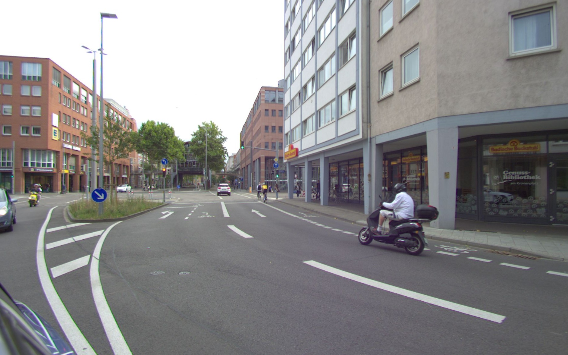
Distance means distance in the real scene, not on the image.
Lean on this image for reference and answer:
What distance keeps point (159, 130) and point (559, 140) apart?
67.5m

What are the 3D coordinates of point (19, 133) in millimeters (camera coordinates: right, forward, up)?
(-43687, 49326, 6976)

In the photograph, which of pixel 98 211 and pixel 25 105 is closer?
pixel 98 211

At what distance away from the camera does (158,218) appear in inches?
552

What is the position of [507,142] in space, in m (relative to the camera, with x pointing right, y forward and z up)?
(10.12, 13.72, 1.55)

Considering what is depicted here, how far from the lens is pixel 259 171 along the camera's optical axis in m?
63.9

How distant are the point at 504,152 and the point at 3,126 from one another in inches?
2617

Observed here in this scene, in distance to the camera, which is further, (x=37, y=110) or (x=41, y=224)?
(x=37, y=110)

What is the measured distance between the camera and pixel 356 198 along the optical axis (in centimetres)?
2376

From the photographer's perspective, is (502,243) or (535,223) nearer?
(502,243)

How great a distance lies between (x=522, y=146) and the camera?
450 inches

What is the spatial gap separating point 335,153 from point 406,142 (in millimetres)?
5687

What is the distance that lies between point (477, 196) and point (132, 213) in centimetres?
1618

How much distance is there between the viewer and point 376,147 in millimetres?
14385

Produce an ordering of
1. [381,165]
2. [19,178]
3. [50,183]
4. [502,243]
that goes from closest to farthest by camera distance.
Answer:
[502,243]
[381,165]
[19,178]
[50,183]

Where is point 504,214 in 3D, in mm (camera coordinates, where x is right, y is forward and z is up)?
(8556, 11753, -1407)

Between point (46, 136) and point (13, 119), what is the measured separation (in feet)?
18.1

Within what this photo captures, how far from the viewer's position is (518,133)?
11.5 meters

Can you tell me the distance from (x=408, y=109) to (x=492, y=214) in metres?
5.20

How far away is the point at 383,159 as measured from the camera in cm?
1439

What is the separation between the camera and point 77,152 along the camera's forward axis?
6041cm

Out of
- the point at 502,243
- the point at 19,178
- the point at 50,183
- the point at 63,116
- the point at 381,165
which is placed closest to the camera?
the point at 502,243

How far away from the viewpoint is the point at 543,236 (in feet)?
29.2
